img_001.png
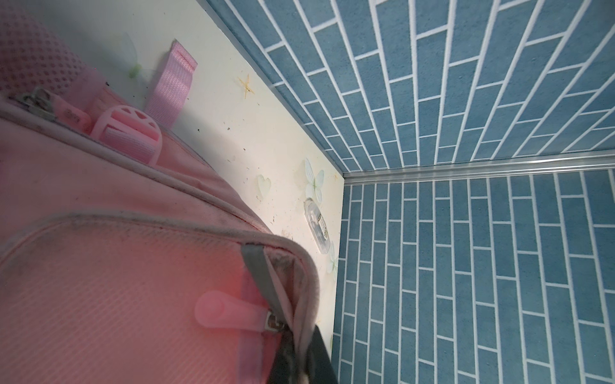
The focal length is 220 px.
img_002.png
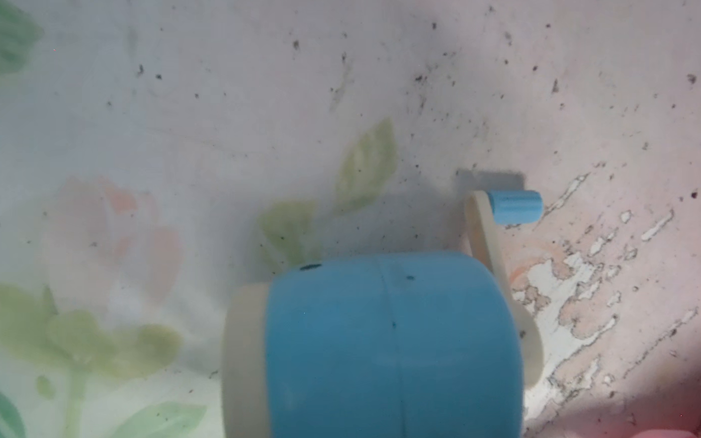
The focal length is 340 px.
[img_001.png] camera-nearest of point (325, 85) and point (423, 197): point (325, 85)
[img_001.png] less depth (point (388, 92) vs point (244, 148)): point (244, 148)
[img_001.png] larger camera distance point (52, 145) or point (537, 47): point (537, 47)
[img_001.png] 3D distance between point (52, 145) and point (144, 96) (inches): 4.5
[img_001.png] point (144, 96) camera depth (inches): 7.9
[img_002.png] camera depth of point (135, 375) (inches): 4.4
